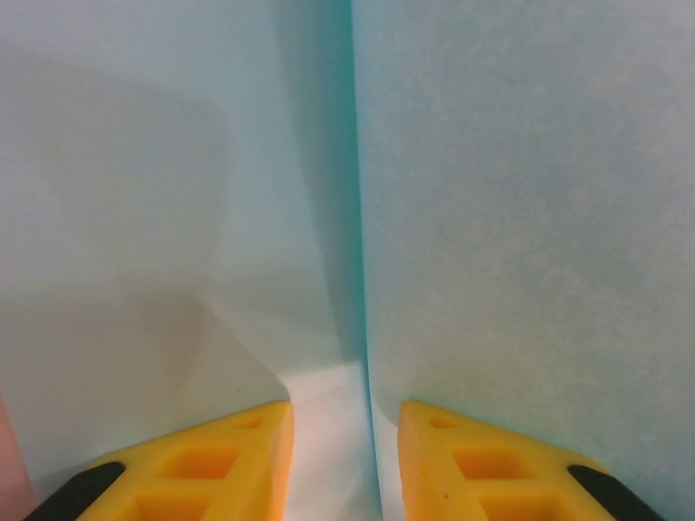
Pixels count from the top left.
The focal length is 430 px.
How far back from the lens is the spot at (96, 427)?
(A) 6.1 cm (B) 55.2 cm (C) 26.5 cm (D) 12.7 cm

(A) 6.1 cm

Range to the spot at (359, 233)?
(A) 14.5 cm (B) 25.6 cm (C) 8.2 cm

(C) 8.2 cm

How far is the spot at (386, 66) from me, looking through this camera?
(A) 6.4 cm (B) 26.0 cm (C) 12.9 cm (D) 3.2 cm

(A) 6.4 cm

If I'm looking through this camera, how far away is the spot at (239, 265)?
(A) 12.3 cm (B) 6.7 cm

(B) 6.7 cm

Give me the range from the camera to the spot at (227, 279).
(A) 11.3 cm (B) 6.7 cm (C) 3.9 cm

(B) 6.7 cm

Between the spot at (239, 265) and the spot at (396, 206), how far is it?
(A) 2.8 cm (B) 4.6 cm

(A) 2.8 cm

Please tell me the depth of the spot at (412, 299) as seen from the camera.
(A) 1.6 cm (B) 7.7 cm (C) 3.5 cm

(B) 7.7 cm

